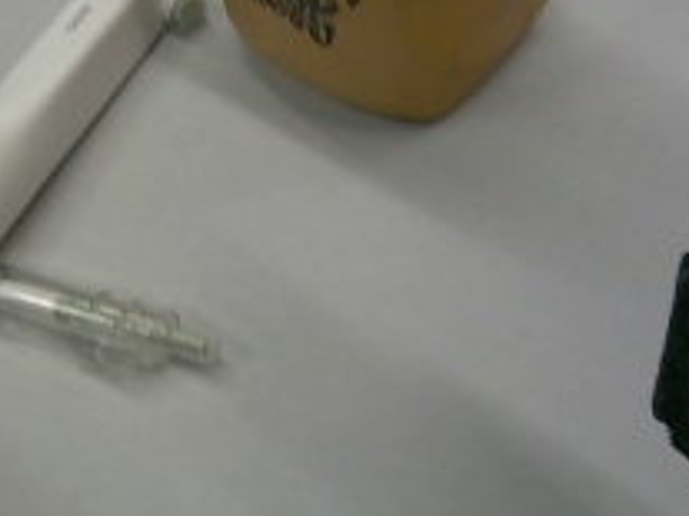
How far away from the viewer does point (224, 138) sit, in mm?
186 millimeters
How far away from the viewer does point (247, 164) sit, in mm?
181 millimeters
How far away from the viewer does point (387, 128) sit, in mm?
183 millimeters
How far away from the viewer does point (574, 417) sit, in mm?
142 millimeters
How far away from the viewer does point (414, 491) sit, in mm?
137 millimeters
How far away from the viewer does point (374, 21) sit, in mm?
154 millimeters
